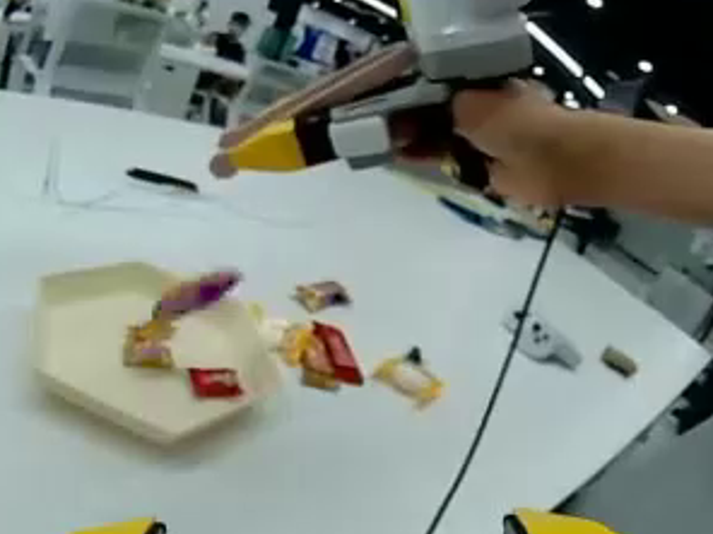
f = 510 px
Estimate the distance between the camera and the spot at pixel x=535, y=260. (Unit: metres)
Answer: 1.451
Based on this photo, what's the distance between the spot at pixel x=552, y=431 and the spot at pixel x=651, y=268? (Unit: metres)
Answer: 5.215
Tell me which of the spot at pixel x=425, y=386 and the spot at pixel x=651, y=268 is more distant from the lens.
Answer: spot at pixel x=651, y=268
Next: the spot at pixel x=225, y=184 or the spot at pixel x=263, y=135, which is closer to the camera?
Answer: spot at pixel x=263, y=135
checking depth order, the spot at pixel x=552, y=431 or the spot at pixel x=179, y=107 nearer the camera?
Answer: spot at pixel x=552, y=431
